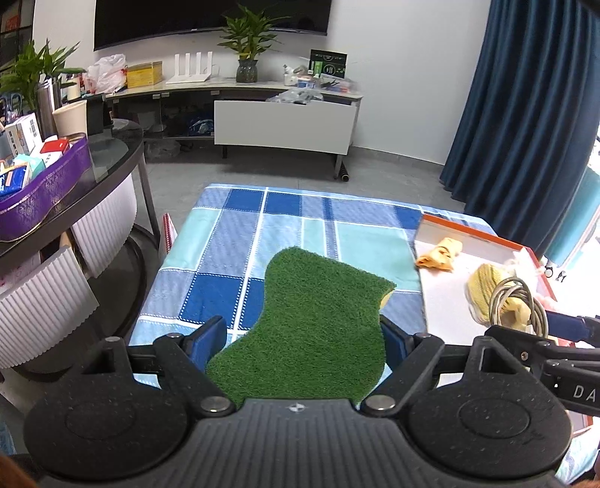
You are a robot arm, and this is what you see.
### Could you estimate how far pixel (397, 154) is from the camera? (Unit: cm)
Approximately 166.0 centimetres.

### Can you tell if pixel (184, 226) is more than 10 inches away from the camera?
yes

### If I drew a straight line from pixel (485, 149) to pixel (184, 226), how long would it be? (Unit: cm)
Looks like 152.9 centimetres.

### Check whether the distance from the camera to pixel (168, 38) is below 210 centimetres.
yes

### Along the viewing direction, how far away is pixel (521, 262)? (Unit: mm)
312 millimetres or so.

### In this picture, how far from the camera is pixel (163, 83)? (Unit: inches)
I'd estimate 44.9 inches.

